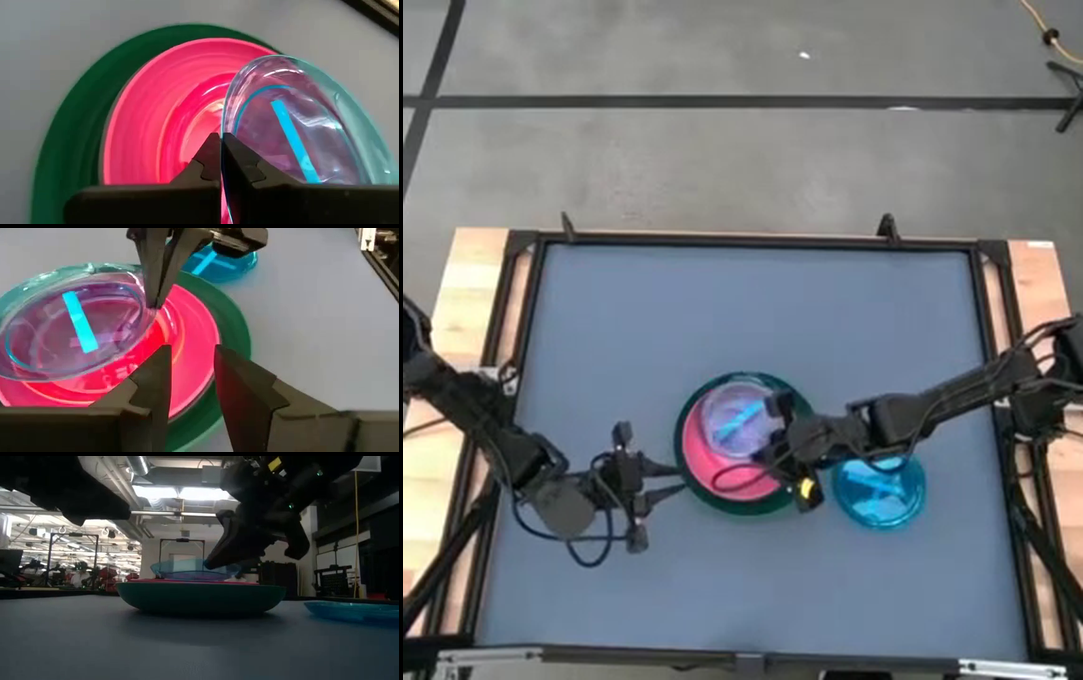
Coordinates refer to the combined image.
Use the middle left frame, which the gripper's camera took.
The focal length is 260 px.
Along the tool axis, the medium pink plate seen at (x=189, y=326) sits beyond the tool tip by 12 centimetres.
